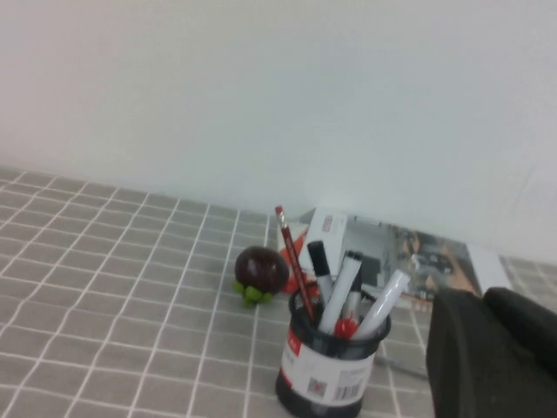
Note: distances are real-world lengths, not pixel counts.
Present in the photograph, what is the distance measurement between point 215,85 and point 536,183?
1.608 ft

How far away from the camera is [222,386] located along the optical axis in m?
0.500

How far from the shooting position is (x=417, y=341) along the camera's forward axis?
0.611 meters

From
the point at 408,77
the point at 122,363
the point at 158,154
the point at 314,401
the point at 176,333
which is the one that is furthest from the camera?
the point at 158,154

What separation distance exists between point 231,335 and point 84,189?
1.321 feet

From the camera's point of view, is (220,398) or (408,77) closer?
(220,398)

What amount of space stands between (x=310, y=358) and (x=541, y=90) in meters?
0.513

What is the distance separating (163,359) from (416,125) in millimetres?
476

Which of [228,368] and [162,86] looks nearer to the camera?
[228,368]

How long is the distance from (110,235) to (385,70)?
43.6cm

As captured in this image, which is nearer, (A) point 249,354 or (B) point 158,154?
(A) point 249,354

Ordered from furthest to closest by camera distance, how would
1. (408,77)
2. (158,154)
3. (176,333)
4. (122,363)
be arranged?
(158,154) → (408,77) → (176,333) → (122,363)

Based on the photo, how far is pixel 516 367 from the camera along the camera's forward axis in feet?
0.257

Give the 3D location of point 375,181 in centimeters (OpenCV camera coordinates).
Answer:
(15.7, -5.4, 80.8)

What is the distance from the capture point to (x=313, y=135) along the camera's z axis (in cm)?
78.2

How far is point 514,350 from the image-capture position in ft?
0.278

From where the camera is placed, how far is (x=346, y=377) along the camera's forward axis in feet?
1.476

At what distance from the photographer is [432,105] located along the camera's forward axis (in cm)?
74.0

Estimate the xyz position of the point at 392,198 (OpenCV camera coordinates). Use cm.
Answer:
(18.5, -2.9, 81.9)

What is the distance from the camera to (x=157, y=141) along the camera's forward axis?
2.656 ft

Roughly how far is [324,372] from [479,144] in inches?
18.30

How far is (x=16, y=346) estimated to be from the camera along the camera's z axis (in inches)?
19.92

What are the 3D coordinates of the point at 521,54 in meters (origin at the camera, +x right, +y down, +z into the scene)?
(0.325, -0.212, 0.695)
